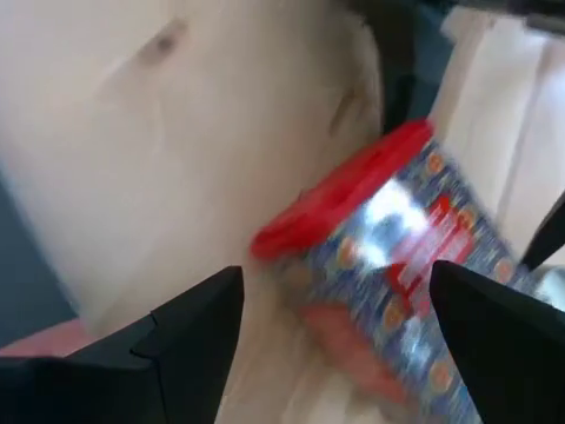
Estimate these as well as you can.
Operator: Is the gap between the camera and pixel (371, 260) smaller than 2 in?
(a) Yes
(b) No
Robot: (b)
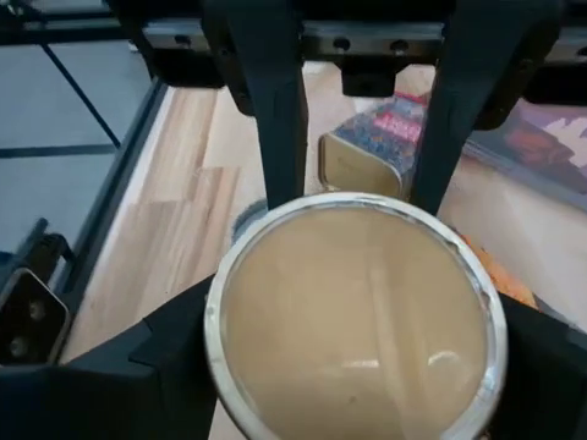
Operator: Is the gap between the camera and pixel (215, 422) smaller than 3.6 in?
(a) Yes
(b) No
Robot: (b)
